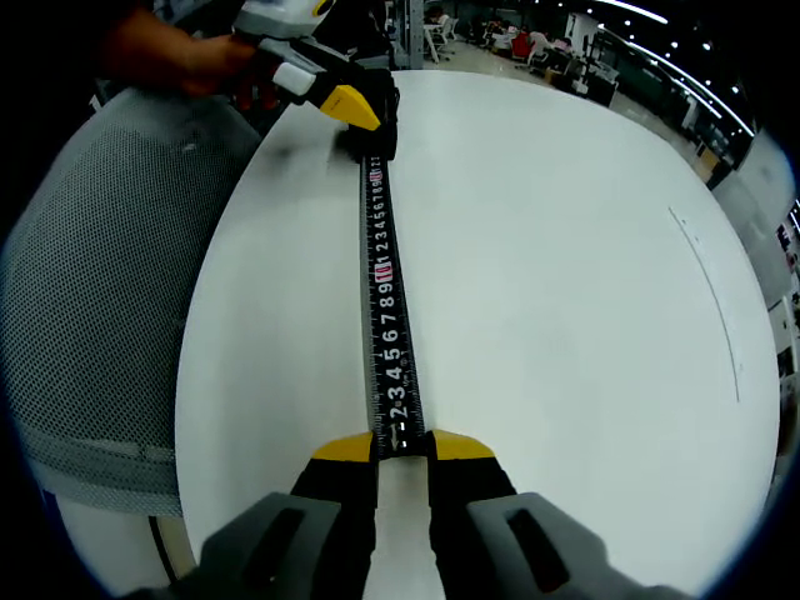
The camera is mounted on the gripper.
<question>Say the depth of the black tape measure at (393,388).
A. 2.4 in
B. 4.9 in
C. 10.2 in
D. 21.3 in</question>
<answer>B. 4.9 in</answer>
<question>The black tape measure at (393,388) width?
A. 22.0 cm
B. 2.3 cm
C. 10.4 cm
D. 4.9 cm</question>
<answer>B. 2.3 cm</answer>
